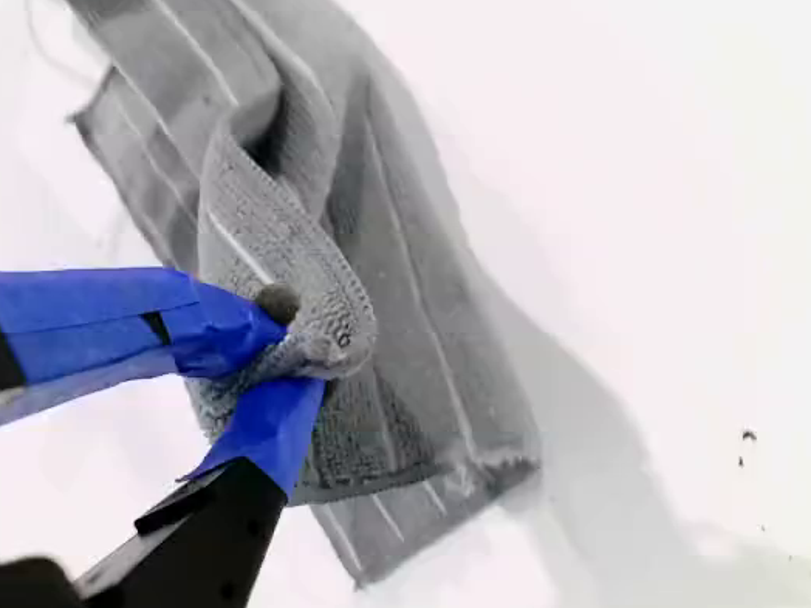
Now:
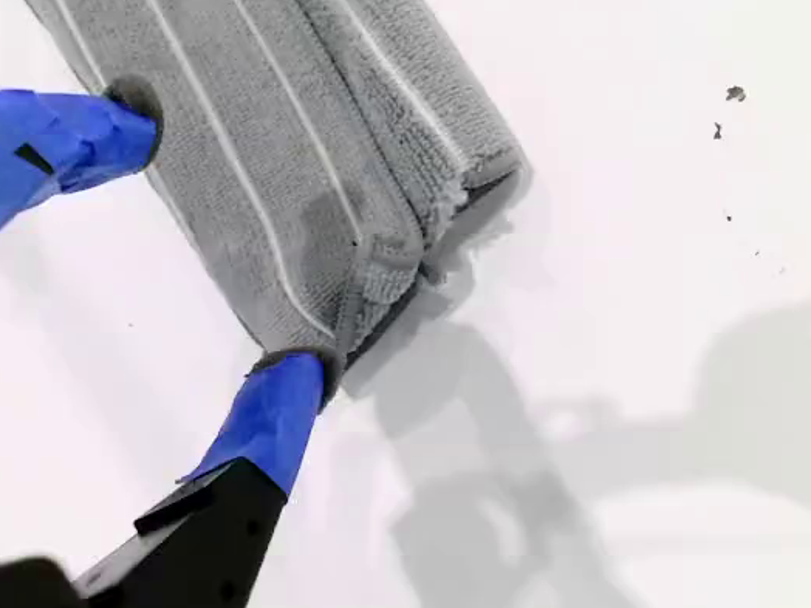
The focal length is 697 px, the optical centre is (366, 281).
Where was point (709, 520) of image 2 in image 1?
out of view
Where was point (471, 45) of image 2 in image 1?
[521, 381]
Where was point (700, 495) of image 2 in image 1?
out of view
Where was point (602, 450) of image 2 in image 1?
out of view
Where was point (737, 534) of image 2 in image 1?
out of view
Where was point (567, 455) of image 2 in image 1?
out of view
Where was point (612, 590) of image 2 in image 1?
out of view
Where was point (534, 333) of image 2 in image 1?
out of view
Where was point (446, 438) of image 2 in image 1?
out of view
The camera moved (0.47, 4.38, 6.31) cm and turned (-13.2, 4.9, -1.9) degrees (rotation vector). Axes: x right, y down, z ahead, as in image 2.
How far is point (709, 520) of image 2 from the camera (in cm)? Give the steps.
In image 1: out of view, so can't triangulate
Estimated depth: about 18.6 cm
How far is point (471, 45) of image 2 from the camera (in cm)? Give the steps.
In image 1: (521, 381)
Lens distortion: small
Without the rotation = (521, 381) rotated by (13.2, -4.9, 1.9) degrees = (458, 223)
Shift in y = 223 - 45 = 178 px
Pixels from centre = 223 - 281 = -58 px
Depth = (focal length * move down - pixels from centre * move ahead) / shift = (697 * 4.38 - (-58) * 6.31) / 178 = (3052.86 - (-365.98)) / 178 = 3418.84 / 178 = 19.2 cm
